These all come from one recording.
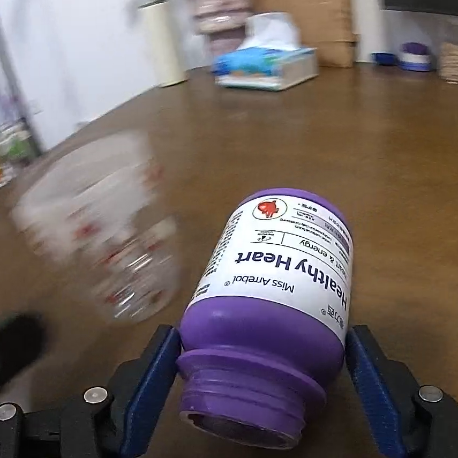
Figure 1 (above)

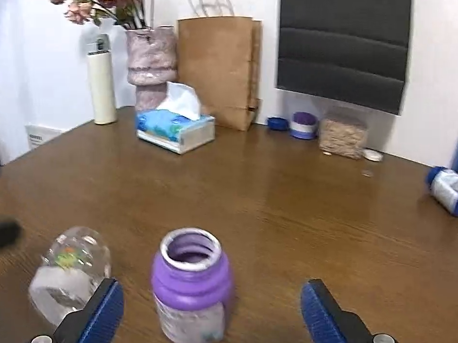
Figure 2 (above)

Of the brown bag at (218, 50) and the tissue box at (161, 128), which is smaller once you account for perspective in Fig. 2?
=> the tissue box
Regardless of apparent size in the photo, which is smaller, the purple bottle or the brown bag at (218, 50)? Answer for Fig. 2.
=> the purple bottle
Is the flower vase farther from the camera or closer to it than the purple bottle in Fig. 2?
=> farther
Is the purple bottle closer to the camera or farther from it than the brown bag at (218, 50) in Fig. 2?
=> closer
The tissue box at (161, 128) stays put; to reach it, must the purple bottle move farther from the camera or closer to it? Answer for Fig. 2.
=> farther
